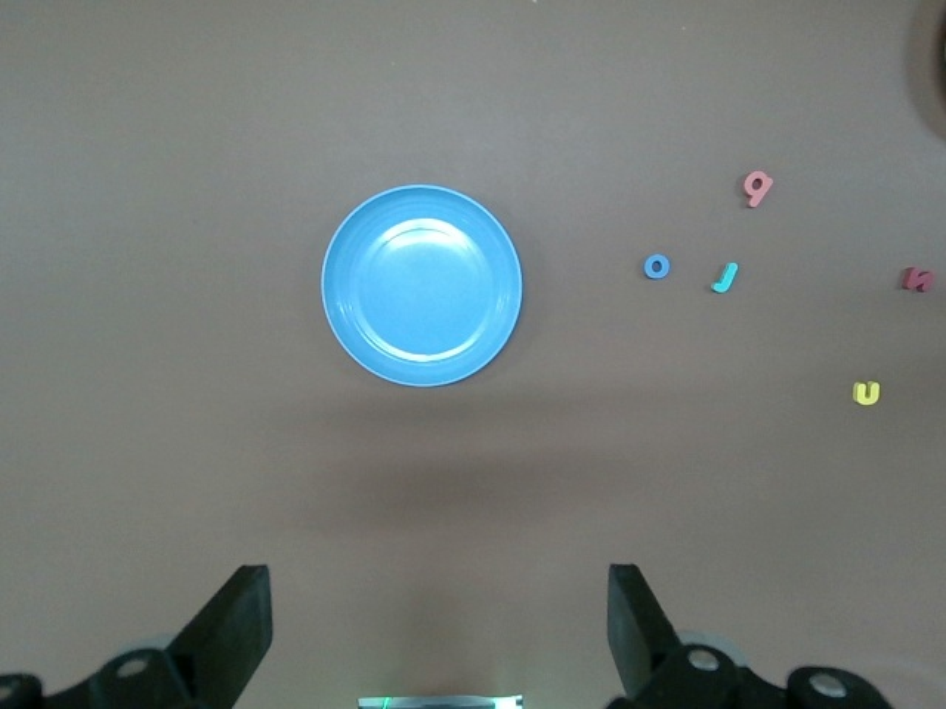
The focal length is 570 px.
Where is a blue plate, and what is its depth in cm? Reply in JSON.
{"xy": [422, 273], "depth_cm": 57.7}
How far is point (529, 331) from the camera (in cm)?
59.4
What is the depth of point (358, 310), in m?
0.579
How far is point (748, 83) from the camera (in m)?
0.554
